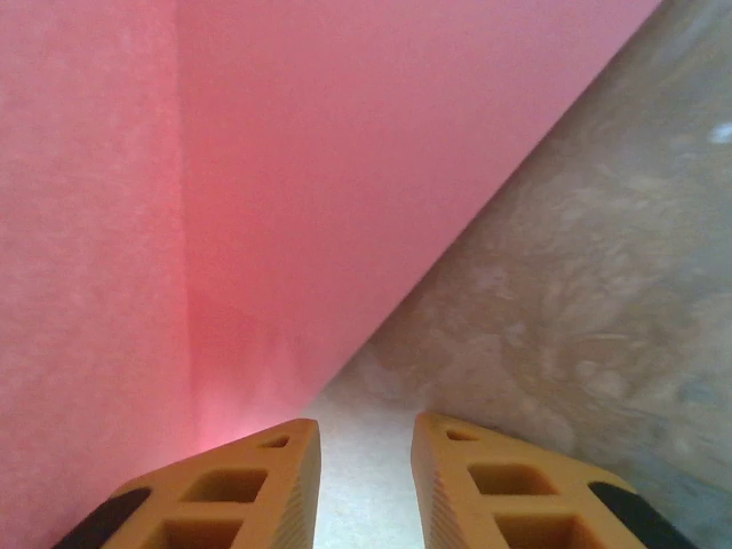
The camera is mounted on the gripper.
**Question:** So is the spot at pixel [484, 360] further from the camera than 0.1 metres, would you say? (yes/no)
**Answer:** No

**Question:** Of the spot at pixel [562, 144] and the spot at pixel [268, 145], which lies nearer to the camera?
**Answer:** The spot at pixel [562, 144]

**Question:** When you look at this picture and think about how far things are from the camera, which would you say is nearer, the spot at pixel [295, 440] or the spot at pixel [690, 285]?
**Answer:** The spot at pixel [690, 285]

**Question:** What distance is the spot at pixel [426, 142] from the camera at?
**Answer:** 0.073 metres

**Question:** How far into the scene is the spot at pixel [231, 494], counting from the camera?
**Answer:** 0.073 metres

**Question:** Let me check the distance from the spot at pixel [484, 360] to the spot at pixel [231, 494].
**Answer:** 0.048 metres

